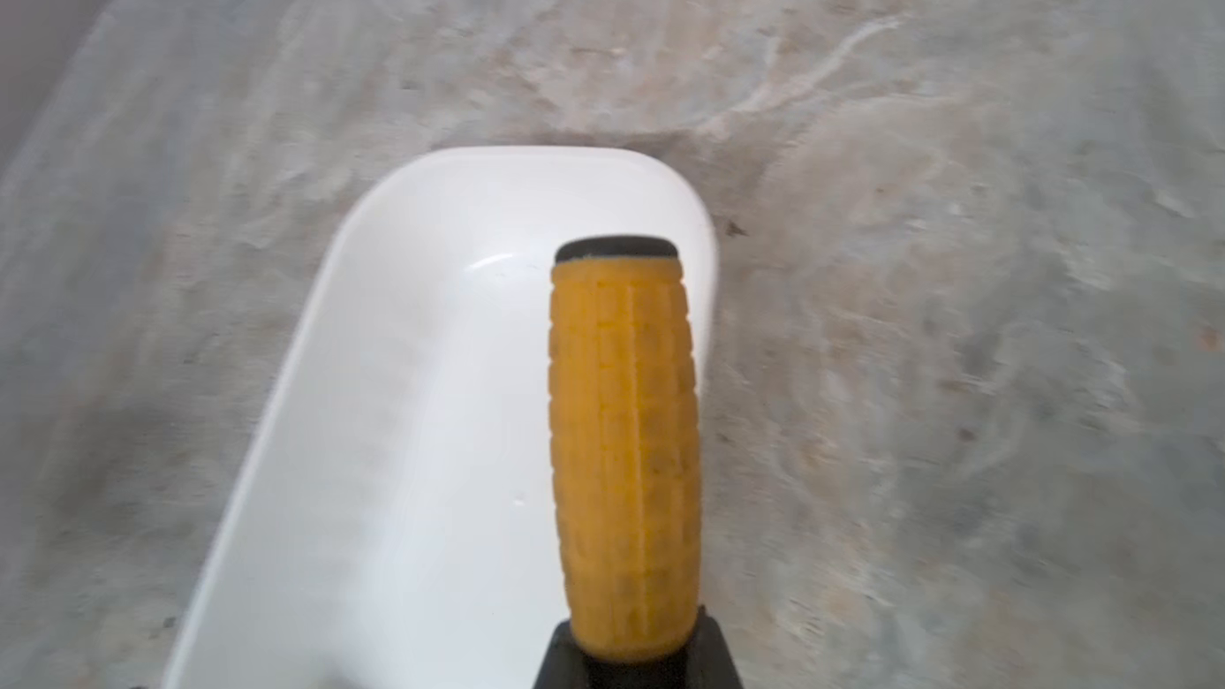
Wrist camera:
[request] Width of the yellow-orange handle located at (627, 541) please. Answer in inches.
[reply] Around 0.7 inches, I'd say.
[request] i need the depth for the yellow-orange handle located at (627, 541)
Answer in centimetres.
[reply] Roughly 6.7 centimetres from the viewpoint.
